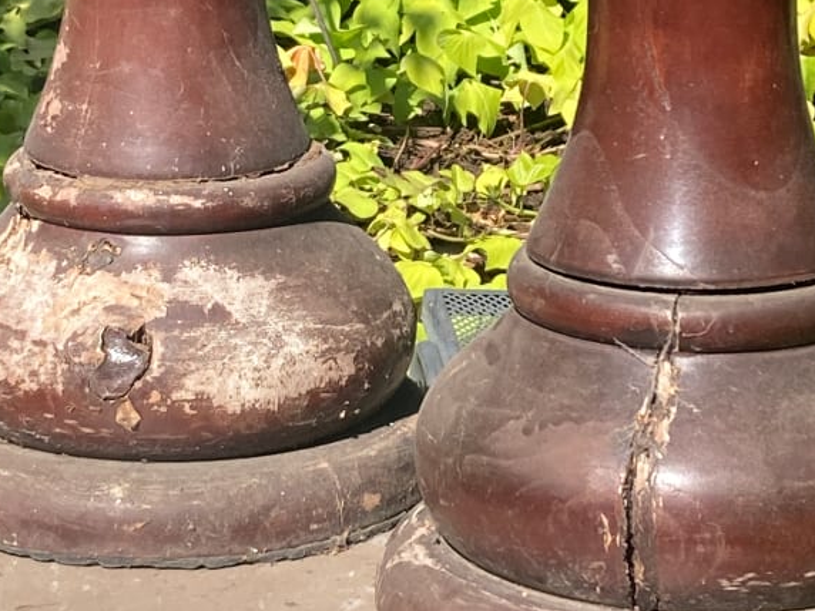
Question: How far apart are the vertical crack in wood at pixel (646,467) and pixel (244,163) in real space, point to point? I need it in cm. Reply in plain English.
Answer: The vertical crack in wood at pixel (646,467) and pixel (244,163) are 37.7 cm apart.

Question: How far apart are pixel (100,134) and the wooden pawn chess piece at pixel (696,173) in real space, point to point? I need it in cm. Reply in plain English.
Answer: Pixel (100,134) and the wooden pawn chess piece at pixel (696,173) are 38.9 cm apart.

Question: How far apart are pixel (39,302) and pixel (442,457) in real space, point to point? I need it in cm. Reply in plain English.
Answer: Pixel (39,302) and pixel (442,457) are 28.2 cm apart.

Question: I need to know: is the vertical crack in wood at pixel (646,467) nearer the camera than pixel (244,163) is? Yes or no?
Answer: Yes

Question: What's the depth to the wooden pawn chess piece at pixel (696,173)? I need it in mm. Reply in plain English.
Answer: From where the picture was taken, the wooden pawn chess piece at pixel (696,173) is about 1627 mm away.

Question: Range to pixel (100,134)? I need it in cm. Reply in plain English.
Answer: In camera coordinates, pixel (100,134) has a depth of 183.1 cm.

